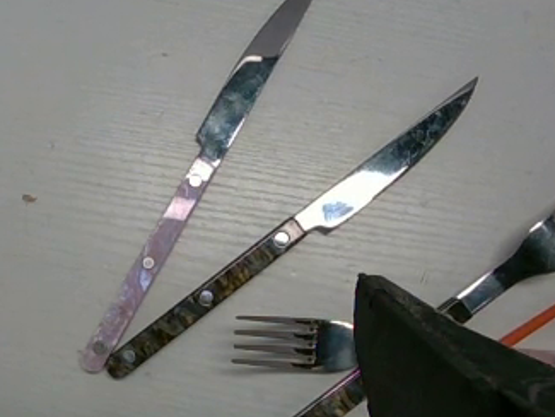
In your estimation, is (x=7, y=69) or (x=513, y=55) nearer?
(x=7, y=69)

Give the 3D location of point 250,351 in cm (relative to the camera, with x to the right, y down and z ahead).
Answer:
(-1.4, 6.8, 32.1)

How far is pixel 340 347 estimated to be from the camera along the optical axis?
0.324 metres

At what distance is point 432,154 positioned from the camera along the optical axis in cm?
35.1

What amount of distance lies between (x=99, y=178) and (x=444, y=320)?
24.4 cm

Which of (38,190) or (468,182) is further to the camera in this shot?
(468,182)

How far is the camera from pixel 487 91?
14.17 inches

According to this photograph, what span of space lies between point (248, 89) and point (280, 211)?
6.4cm

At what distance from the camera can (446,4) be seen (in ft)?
1.201

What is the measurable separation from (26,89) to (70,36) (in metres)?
0.036

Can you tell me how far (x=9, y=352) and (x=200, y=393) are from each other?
0.093 meters

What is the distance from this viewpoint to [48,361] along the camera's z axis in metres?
0.308

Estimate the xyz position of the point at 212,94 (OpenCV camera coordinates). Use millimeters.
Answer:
(-33, -58, 341)

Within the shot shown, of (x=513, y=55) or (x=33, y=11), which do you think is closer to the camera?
(x=33, y=11)

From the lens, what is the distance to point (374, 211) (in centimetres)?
34.2

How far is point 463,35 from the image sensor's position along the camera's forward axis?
0.364m

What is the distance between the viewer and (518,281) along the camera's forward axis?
33.9 cm

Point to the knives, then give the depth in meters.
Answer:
[233,105], 0.341 meters
